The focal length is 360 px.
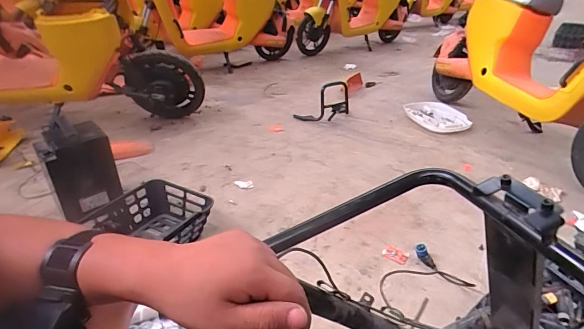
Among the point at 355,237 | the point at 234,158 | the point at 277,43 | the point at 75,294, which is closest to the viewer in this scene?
the point at 75,294

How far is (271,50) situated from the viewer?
282.7 centimetres

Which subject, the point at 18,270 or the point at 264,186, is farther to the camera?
the point at 264,186

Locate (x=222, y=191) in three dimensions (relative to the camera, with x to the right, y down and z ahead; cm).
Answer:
(-26.3, 10.2, 138.7)

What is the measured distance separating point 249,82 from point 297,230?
2.222 meters

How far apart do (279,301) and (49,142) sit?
1.106m

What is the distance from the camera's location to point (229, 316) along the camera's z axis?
26.7 centimetres

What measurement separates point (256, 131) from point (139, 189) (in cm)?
78.4

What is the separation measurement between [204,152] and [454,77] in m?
1.622

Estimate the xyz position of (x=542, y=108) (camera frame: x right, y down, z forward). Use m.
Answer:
(1.095, -0.243, 1.581)

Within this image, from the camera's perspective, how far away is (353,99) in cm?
232.8

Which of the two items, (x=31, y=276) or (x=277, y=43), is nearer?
(x=31, y=276)

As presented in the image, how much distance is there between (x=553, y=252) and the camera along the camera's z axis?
29.6 centimetres

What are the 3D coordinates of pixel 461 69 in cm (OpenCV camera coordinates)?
(101.3, -56.7, 216.6)

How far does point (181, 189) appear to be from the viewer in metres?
1.178

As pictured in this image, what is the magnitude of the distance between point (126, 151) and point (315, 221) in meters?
1.332

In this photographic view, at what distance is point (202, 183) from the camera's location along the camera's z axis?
1431 millimetres

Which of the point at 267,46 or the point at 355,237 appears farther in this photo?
the point at 267,46

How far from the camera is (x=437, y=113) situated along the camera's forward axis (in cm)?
212.9

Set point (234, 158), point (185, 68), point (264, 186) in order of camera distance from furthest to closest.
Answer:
1. point (185, 68)
2. point (234, 158)
3. point (264, 186)

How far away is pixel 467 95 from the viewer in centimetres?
222.8

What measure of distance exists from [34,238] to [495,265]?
0.459 metres

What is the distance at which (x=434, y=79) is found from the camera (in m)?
2.532
